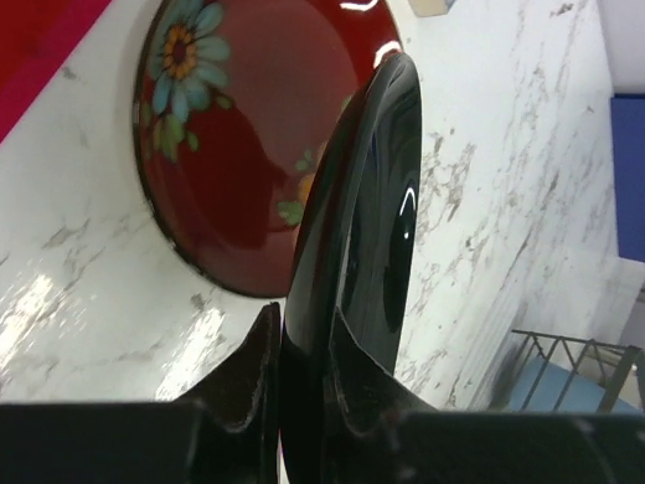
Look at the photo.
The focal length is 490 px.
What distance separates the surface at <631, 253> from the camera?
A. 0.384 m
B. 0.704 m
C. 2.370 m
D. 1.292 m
B
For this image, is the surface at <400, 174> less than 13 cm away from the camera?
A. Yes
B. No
B
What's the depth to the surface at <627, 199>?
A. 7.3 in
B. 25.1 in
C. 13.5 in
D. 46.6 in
B
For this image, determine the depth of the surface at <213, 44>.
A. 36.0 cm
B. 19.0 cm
B
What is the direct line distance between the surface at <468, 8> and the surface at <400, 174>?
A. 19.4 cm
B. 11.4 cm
A
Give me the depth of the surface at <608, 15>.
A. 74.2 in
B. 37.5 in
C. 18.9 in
C
